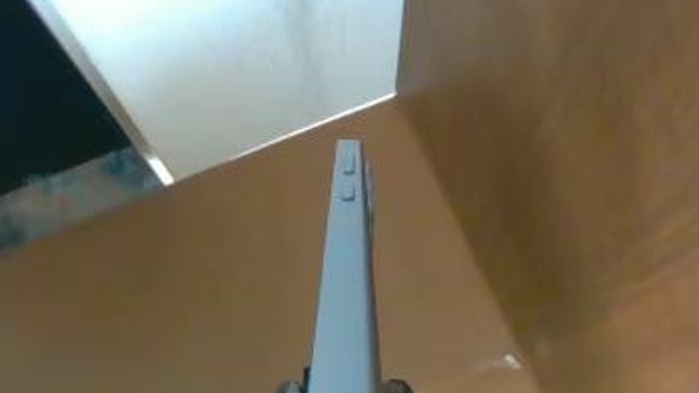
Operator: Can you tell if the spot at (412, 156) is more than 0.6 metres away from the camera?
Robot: Yes
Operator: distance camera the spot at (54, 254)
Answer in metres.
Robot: Approx. 0.935 metres
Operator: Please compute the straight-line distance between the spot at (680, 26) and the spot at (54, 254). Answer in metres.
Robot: Approx. 0.863 metres
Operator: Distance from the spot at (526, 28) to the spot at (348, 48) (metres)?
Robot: Approx. 0.346 metres
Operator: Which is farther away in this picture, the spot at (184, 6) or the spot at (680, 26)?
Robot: The spot at (184, 6)
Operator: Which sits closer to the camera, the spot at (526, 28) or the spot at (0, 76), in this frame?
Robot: The spot at (526, 28)
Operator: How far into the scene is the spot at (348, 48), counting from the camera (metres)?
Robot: Approx. 0.825 metres
